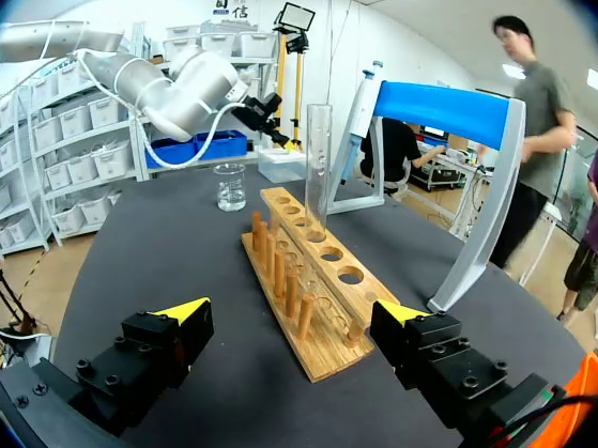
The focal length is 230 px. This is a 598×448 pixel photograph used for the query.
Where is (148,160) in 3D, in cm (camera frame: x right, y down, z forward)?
(-118.2, -49.7, 143.8)

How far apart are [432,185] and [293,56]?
2573 millimetres

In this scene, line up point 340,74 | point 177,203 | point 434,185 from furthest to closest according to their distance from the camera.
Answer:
point 434,185, point 340,74, point 177,203

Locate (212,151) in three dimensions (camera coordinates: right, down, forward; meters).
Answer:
(-0.677, -0.571, 1.615)

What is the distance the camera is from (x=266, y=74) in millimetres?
1801

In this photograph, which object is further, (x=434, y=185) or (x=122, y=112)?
(x=434, y=185)

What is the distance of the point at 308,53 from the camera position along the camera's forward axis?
79.37 inches

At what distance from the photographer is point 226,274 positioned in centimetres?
28.7

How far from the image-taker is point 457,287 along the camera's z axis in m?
0.210

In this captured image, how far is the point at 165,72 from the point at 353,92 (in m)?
2.192

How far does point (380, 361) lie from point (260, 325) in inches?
5.15

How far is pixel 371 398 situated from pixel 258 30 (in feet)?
8.785

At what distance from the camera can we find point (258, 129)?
0.515m

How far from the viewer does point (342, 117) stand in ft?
8.474

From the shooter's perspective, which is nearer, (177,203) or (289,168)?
(177,203)

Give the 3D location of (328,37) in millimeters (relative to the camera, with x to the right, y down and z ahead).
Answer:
(372, -2202, 1984)

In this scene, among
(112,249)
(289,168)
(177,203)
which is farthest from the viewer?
(289,168)

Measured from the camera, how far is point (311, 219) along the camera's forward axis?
210mm

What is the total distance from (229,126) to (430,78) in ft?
11.522

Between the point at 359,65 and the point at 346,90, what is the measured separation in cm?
44.4

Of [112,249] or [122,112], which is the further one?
[122,112]

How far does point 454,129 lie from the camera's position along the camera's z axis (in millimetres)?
215

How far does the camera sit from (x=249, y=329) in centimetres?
21.5
